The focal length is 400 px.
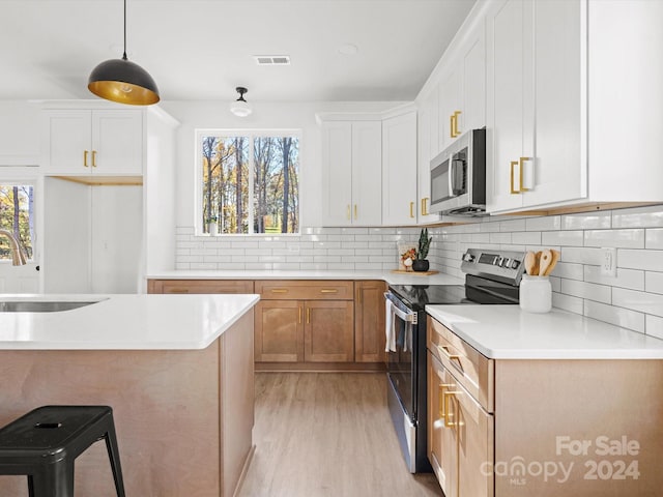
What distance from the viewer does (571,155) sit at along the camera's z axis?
1297mm

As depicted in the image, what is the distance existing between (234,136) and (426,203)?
2222 mm

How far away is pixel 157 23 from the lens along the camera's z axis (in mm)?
2697

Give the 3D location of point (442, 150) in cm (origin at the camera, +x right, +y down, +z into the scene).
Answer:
(77, -67, 278)

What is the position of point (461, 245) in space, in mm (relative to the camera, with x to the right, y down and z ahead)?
(1071, -21, 3316)

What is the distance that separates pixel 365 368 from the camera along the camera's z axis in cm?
367

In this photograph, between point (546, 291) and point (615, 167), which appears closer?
point (615, 167)

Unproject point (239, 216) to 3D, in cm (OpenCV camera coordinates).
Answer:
(-99, -34, 434)

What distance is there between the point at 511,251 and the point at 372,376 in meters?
1.82

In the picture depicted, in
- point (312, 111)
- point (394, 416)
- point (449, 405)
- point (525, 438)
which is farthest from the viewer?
point (312, 111)

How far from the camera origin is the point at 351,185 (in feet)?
12.7

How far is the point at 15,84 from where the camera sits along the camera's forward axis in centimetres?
376

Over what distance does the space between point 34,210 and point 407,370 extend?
4173mm

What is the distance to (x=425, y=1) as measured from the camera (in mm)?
2447

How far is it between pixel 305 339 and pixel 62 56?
3039 millimetres

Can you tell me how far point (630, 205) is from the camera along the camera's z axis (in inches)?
54.6

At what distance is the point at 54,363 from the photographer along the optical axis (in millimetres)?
1480

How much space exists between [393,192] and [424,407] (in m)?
2.17

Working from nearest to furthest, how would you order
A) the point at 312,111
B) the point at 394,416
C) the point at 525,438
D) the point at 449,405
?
1. the point at 525,438
2. the point at 449,405
3. the point at 394,416
4. the point at 312,111

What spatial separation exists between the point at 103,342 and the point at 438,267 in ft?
10.6

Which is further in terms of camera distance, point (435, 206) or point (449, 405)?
point (435, 206)

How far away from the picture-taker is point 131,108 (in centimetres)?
357

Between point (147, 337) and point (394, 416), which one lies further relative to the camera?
point (394, 416)
